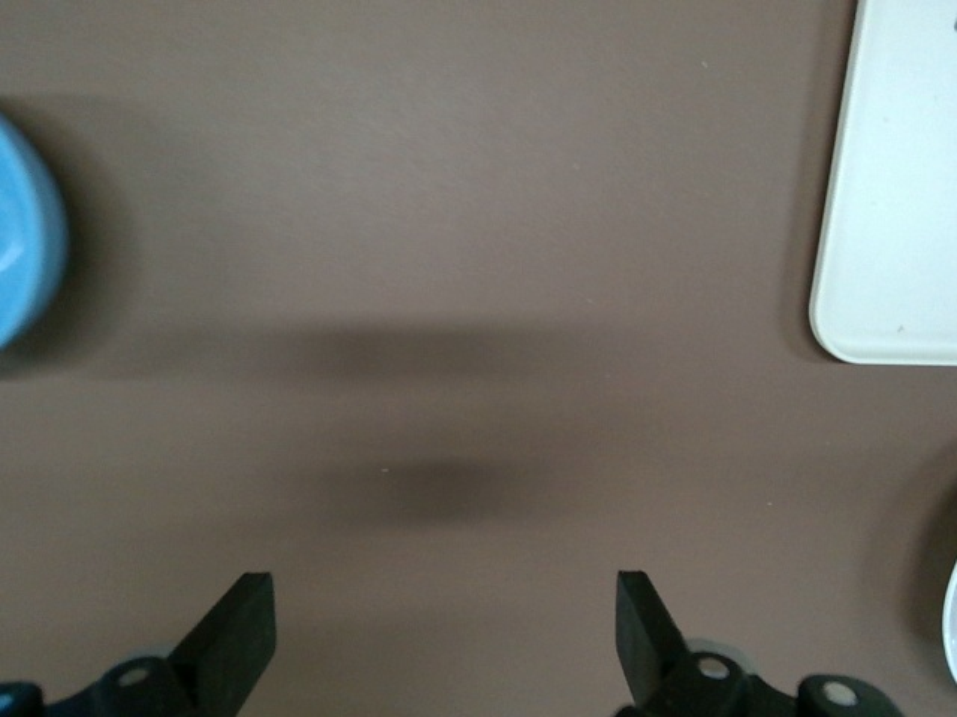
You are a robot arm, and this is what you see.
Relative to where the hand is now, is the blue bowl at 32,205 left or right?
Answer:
left
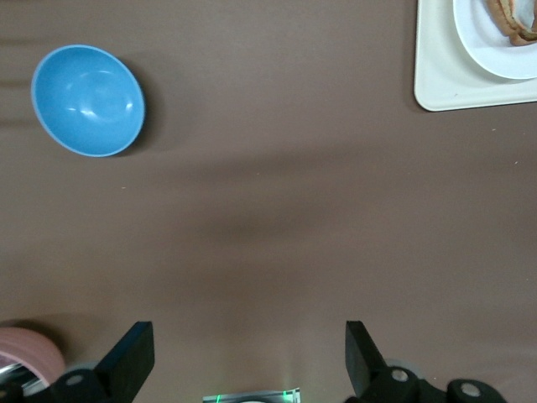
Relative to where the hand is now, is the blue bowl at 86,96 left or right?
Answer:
left
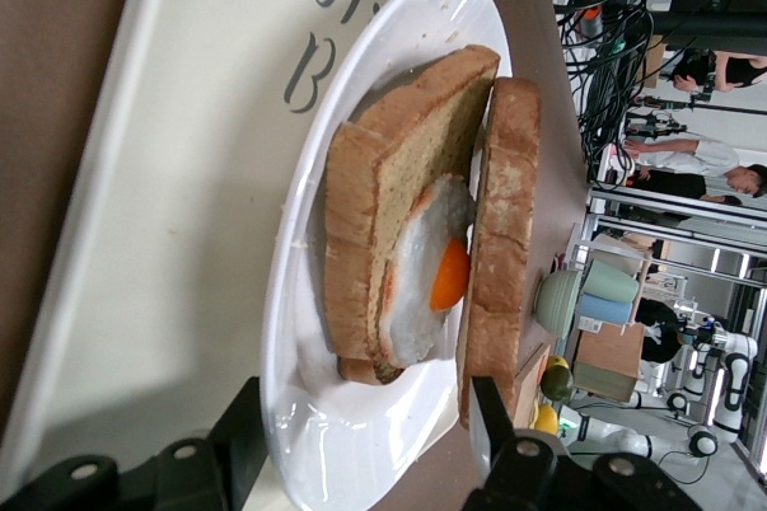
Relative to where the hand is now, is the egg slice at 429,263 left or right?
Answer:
right
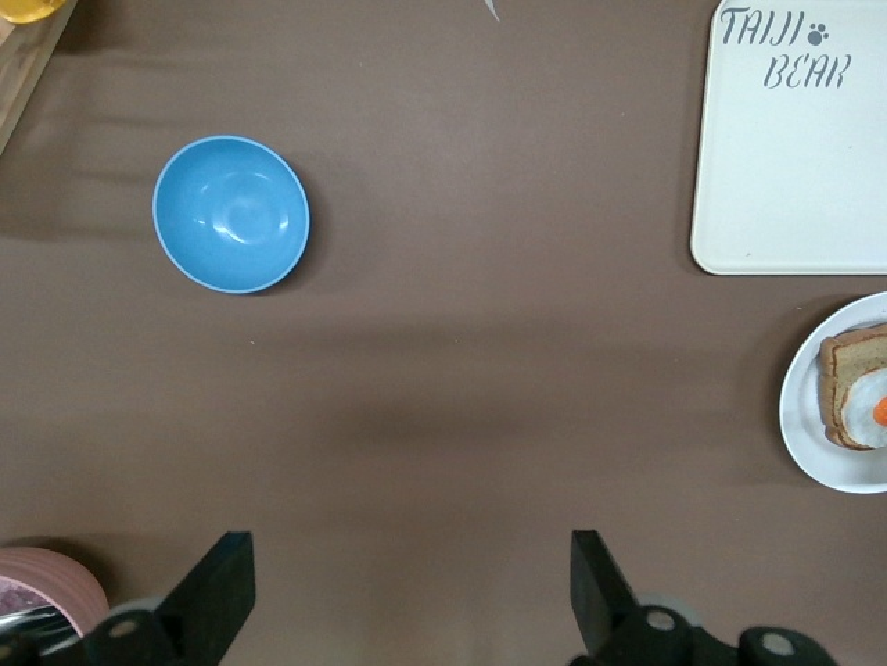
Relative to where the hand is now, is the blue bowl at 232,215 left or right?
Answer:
left
